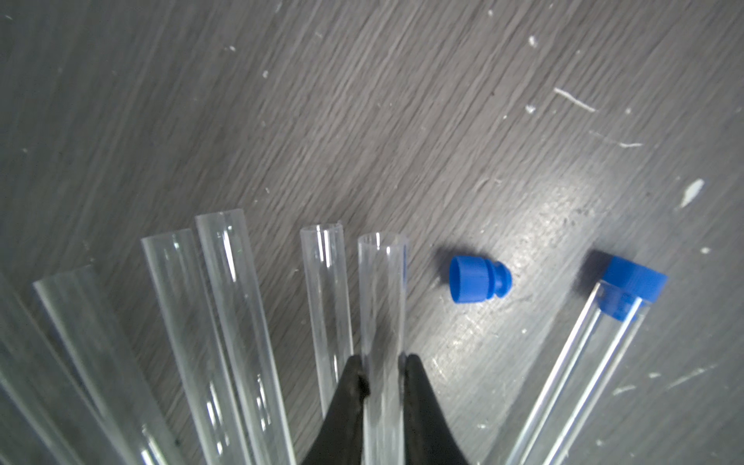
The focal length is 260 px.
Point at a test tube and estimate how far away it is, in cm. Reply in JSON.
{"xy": [321, 238], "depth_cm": 10.3}
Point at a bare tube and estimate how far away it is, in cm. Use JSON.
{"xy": [171, 250], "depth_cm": 10.5}
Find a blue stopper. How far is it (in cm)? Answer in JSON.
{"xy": [479, 278], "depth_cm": 9.1}
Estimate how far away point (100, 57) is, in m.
0.094
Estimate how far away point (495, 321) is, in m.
0.107
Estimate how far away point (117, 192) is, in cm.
10.2
